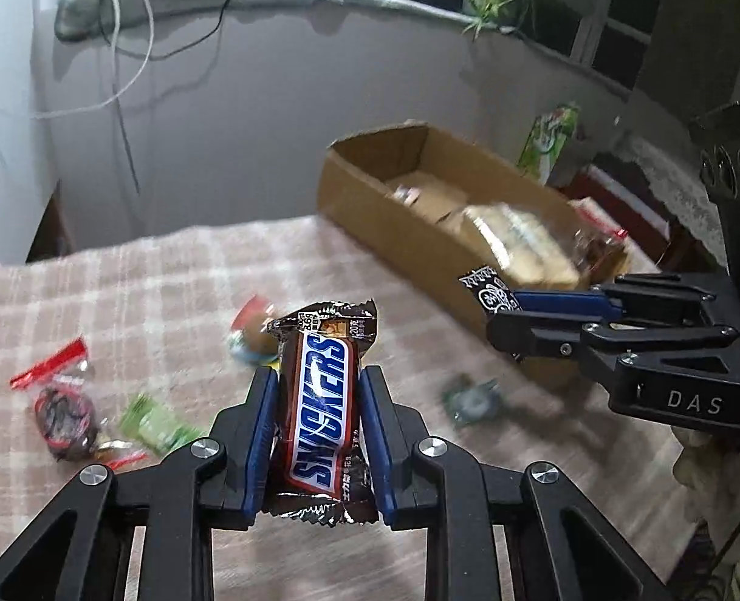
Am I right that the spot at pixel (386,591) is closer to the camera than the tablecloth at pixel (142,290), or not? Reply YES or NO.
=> YES
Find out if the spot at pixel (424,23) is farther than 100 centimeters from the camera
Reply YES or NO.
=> NO
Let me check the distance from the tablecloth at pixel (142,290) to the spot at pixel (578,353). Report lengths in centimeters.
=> around 25.3 centimeters
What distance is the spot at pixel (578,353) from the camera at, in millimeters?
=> around 133 millimeters
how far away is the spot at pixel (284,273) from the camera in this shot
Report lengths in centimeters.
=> around 26.1 centimeters
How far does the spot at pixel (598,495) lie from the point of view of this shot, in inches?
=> around 7.5 inches
